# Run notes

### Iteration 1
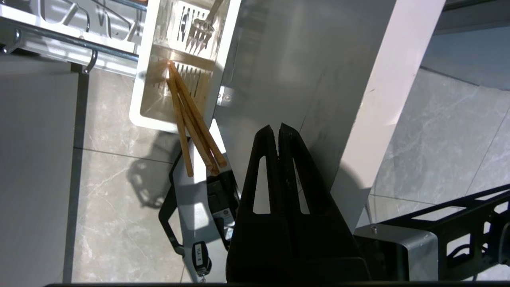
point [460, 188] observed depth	121.2 cm.

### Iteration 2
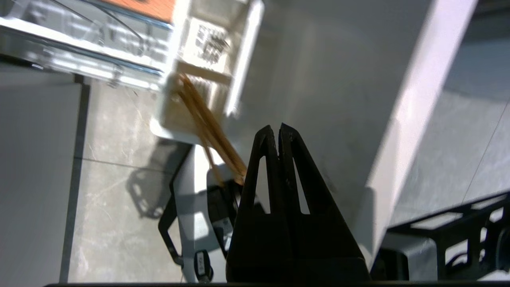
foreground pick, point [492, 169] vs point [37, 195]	Point [37, 195].
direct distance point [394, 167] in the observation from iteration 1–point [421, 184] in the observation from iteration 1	19.3 cm.
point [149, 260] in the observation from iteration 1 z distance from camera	97.8 cm.
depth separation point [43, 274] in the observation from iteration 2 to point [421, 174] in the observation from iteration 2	45.6 cm.
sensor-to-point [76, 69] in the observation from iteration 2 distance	62.4 cm.
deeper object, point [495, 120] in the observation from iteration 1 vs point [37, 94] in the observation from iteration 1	Point [495, 120] in the observation from iteration 1.
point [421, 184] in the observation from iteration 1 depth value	115.1 cm.
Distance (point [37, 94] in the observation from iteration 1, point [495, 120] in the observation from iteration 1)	158.6 cm.
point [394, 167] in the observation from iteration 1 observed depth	108.5 cm.
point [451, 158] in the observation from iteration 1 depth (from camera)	113.3 cm.
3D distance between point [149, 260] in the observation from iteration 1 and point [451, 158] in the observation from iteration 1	132.4 cm.
